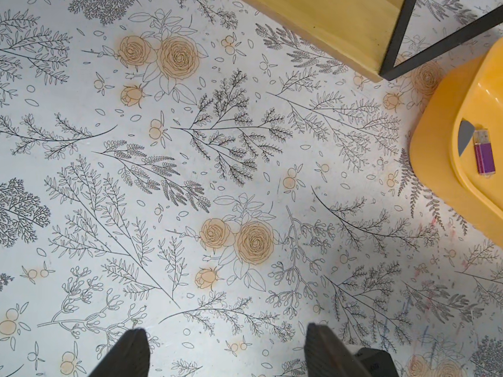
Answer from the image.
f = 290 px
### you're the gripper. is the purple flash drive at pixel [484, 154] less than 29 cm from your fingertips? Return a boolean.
False

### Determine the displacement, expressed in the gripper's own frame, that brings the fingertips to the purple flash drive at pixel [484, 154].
Right 29.8 cm; down 4.4 cm; forward 23.9 cm

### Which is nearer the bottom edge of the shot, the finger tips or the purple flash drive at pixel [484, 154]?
The finger tips

